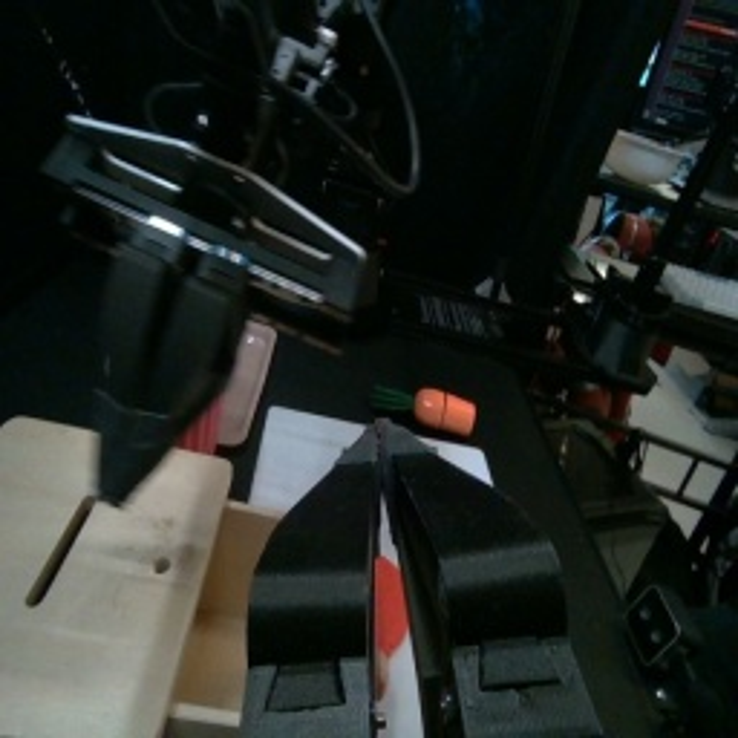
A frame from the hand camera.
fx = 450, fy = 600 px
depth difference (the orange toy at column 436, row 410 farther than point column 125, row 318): 15.3 inches.
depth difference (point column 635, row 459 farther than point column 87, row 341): 17.3 inches.
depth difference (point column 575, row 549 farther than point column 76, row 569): 10.3 inches.
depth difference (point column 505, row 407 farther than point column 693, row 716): 10.9 inches.
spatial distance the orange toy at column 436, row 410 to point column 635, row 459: 26.2 inches.
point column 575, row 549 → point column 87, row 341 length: 23.2 inches.
